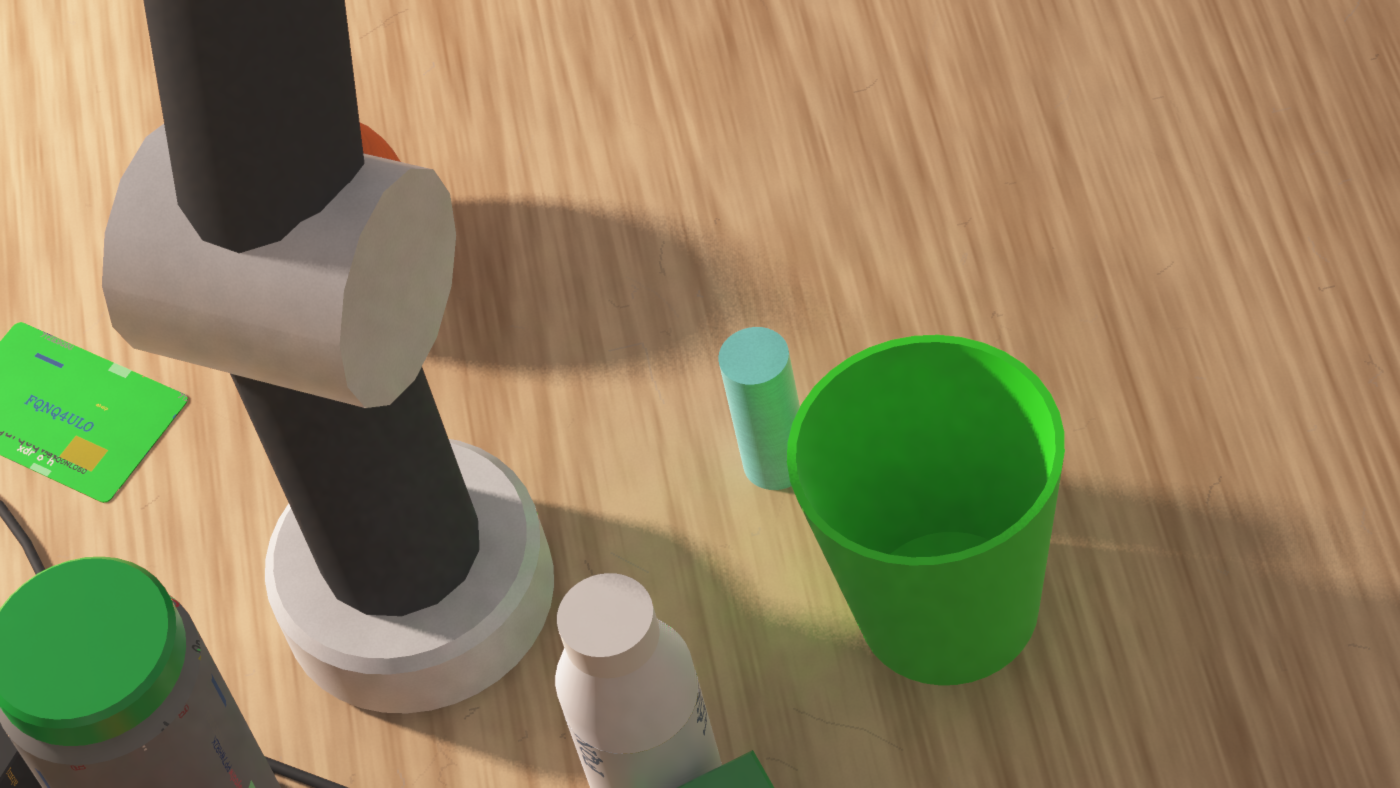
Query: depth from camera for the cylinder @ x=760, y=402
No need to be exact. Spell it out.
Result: One hundred seven centimetres.
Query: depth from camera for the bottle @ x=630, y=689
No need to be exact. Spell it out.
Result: Ninety-six centimetres.
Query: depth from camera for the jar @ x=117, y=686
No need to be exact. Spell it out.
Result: Ninety-three centimetres.
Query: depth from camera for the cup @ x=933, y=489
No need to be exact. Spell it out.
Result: One hundred seven centimetres.
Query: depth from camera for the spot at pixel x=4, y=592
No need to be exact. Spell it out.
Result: One hundred fourteen centimetres.
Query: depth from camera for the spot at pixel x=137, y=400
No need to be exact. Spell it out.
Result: One hundred eighteen centimetres.
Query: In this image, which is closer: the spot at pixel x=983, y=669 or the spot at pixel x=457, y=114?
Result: The spot at pixel x=983, y=669.
